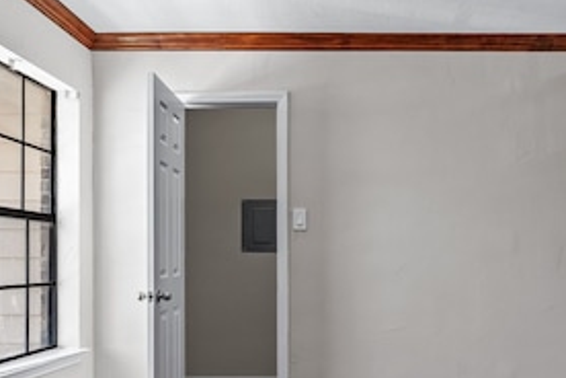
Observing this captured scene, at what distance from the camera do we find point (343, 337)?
4005 millimetres

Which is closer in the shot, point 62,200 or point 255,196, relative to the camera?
point 62,200

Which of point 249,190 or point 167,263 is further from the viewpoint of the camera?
point 249,190

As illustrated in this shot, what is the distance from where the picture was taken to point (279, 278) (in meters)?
4.08

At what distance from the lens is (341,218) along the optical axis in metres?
4.07

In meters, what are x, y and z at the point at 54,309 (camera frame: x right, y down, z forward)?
(-1.22, 0.66, 3.97)

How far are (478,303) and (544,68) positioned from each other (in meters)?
1.39

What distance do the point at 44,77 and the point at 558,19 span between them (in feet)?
8.75

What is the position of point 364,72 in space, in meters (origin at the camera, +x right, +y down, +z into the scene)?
(0.47, -0.65, 4.15)

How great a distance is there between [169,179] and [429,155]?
1.45 meters

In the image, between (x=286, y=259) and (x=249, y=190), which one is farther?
(x=249, y=190)

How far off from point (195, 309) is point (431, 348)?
2584 millimetres

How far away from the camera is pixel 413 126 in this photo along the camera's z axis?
161 inches

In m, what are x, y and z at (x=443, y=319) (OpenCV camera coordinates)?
(0.91, 0.74, 3.95)

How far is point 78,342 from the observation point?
3988mm

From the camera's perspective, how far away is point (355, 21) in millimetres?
3915

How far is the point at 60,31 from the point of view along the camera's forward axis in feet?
12.9

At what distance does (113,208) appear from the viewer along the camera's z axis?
423cm

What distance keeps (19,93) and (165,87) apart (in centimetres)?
69

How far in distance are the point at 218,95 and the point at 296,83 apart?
17.7 inches

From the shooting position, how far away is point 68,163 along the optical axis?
4.08 metres
